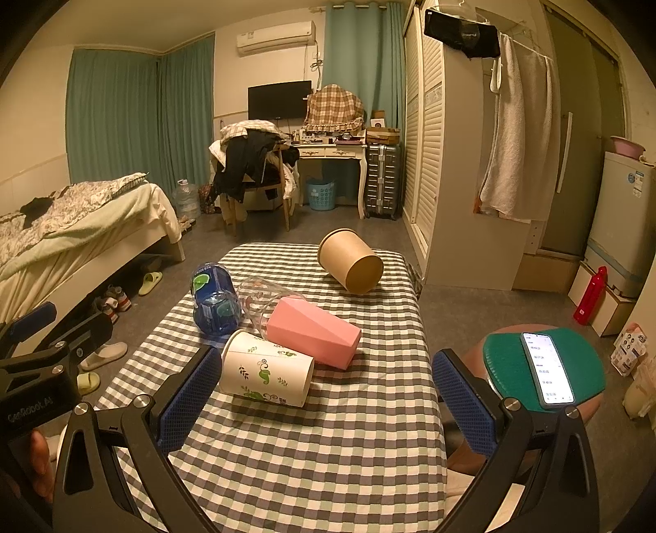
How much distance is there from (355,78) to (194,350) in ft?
9.282

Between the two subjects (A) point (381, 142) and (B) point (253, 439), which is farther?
(A) point (381, 142)

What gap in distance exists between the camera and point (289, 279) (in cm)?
46.0

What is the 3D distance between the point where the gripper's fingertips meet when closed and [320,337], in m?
0.135

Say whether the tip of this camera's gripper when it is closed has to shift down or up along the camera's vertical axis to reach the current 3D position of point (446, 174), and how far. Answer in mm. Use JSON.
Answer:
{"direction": "up", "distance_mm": 520}

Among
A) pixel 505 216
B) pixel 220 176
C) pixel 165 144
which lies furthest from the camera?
pixel 165 144

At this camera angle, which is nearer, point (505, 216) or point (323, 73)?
point (505, 216)

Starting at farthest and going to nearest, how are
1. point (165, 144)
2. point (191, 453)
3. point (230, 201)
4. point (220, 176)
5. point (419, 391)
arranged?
point (165, 144)
point (230, 201)
point (220, 176)
point (419, 391)
point (191, 453)

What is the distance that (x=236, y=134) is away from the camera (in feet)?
4.711

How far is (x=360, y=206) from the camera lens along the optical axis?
7.651ft

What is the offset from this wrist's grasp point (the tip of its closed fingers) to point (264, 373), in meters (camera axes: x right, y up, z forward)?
(-0.059, -0.052, 0.084)

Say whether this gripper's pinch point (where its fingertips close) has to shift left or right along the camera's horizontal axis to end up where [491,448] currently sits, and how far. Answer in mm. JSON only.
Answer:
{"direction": "right", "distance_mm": 49}

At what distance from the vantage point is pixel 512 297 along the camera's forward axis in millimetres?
1232

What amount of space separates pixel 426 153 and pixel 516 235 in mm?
866

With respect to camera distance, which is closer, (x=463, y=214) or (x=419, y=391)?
(x=419, y=391)

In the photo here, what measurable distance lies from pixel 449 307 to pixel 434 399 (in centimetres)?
108.8

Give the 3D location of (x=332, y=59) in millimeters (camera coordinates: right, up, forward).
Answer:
(45, 2317, 1978)

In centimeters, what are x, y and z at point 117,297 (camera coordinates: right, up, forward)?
(-121.6, -12.3, 107.9)

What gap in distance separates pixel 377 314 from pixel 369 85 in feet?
8.753

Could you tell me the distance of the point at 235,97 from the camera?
2334 mm

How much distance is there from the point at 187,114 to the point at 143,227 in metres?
2.440

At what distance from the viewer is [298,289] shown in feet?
1.419

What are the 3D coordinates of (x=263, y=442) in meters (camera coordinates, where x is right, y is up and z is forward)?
(-0.062, -0.158, 0.198)

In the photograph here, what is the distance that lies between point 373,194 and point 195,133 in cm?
251.4

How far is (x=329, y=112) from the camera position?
2.178 m

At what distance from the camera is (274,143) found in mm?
1567

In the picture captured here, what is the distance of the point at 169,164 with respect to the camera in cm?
289.6
